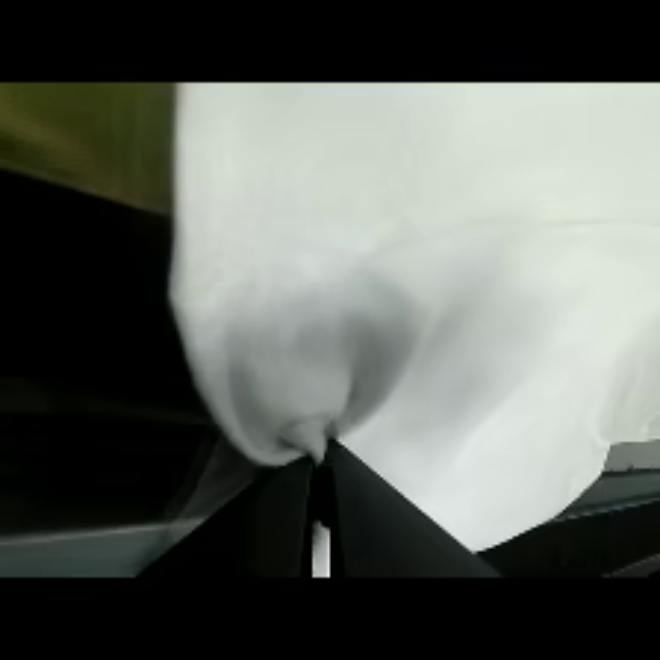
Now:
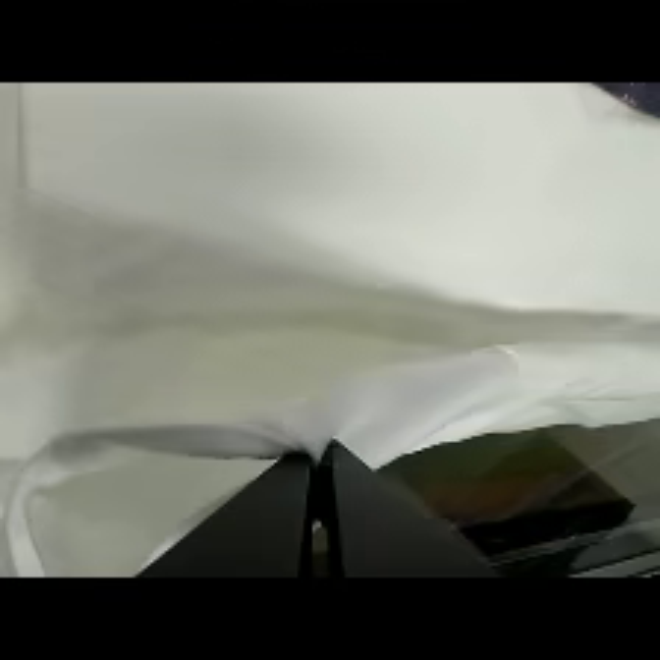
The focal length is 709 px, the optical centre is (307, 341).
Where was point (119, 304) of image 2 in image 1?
out of view
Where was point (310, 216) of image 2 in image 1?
out of view
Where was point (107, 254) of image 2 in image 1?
out of view
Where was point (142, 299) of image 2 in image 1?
out of view
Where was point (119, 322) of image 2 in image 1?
out of view
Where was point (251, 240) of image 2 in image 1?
out of view
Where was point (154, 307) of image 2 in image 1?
out of view
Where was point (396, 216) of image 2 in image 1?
out of view
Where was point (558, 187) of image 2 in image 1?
out of view
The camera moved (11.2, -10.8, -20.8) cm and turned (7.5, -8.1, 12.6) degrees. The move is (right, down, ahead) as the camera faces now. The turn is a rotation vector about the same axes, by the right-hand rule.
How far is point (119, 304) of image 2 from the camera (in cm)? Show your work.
Same point in image 1: out of view, so can't triangulate
Estimated depth ≈ 26.3 cm
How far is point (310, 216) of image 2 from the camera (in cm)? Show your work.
Same point in image 1: out of view, so can't triangulate
Estimated depth ≈ 28.7 cm
